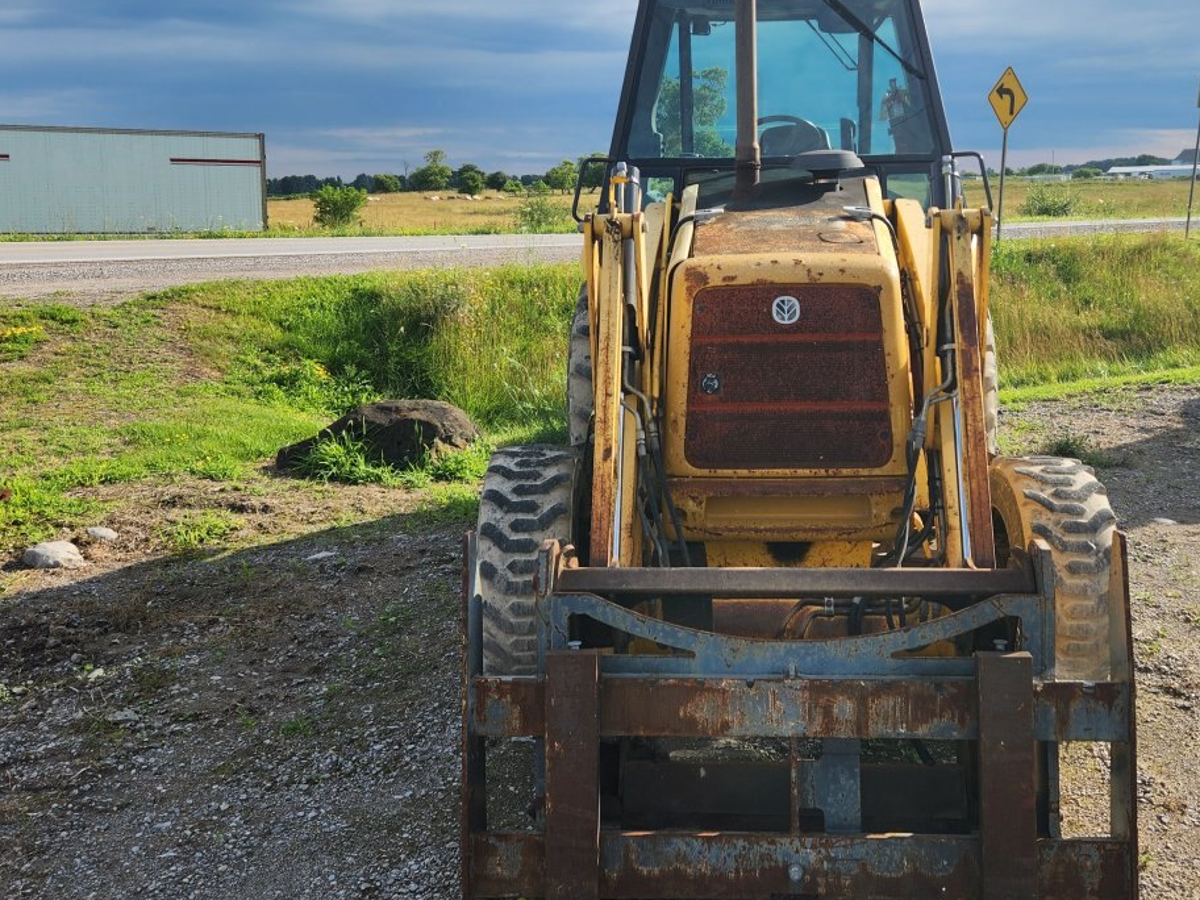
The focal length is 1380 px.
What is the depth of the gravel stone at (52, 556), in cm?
685.5
